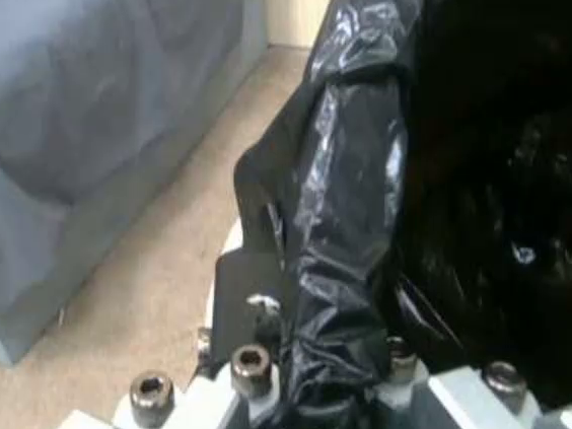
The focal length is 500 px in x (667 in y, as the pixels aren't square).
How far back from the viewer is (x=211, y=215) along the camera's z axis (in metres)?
0.766

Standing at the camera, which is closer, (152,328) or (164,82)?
(152,328)

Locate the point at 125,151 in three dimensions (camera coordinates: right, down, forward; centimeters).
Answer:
(-21.7, -6.4, 65.8)

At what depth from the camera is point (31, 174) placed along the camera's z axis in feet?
1.685

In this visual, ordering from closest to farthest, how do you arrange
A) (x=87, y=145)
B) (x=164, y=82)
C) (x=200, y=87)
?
(x=87, y=145)
(x=164, y=82)
(x=200, y=87)

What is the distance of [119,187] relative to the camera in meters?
0.717

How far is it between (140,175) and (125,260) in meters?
0.105

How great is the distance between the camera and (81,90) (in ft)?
1.874

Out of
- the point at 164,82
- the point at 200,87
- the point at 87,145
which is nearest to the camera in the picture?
the point at 87,145

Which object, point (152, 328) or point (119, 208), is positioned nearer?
point (152, 328)

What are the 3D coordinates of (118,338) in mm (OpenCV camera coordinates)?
(-216, 120, 622)

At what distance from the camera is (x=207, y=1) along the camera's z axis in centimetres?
79.9

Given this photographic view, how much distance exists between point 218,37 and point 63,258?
1.283ft

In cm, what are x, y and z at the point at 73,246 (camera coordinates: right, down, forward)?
(-29.0, 3.3, 65.5)

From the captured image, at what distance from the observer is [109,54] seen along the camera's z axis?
60.8 centimetres

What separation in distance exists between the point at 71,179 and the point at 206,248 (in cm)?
21.4

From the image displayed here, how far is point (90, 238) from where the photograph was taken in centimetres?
68.6

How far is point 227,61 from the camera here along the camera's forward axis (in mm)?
936

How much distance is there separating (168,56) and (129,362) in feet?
1.103

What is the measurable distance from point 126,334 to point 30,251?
16.5cm

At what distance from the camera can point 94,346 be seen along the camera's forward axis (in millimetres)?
617

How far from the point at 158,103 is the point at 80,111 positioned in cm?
15.2
